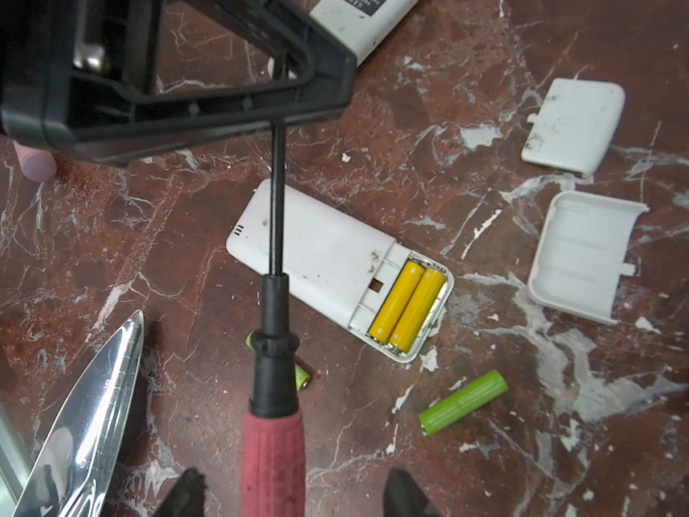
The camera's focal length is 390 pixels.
Looking at the image, does the yellow battery seen at (411, 272) sit to the right of the end effector?
[a] Yes
[b] No
[a]

you're the gripper. is the green battery seen at (491, 386) less than 300mm from your fingertips?
[a] Yes
[b] No
[a]

How far from the tips of my gripper is the screwdriver?
[a] 46mm
[b] 25mm
[b]

tcp to the yellow battery seen at (411, 272) along the approach axis, how far
[a] 118mm
[b] 71mm
[a]

